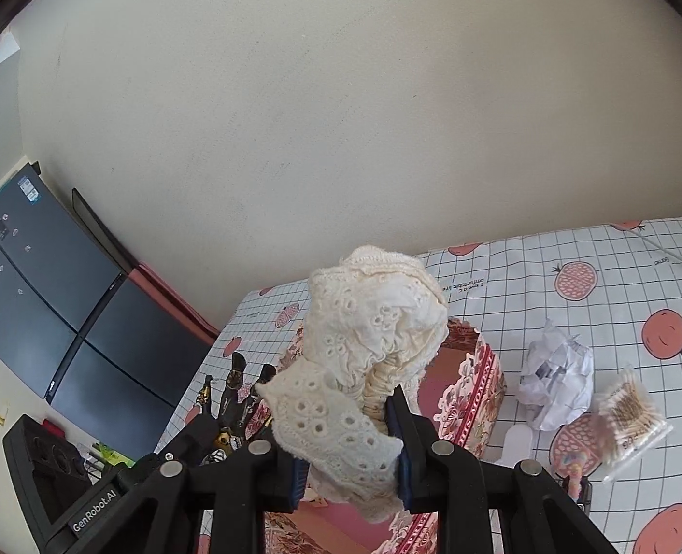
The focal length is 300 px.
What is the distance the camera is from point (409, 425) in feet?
0.260

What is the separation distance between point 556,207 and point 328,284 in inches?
19.32

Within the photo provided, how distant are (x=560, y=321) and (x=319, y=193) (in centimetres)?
50.6

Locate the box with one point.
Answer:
(482, 383)

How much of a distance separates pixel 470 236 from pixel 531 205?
0.458 feet

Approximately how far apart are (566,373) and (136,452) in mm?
1753

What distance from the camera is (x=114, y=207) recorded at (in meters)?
1.082

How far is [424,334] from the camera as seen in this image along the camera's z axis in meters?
0.095

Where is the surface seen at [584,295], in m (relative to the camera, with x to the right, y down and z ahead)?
(0.298, 0.012, 0.275)

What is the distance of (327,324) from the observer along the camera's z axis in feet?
0.286

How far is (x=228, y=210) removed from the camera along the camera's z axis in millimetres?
780

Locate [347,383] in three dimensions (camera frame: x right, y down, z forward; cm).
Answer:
(0.2, 3.1, 8.2)

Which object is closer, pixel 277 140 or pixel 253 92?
pixel 253 92

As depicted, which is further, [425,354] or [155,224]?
[155,224]

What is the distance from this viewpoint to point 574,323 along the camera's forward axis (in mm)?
263

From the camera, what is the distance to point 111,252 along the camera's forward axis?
126.2 cm

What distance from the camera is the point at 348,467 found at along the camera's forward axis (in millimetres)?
69

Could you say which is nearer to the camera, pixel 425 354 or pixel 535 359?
pixel 425 354
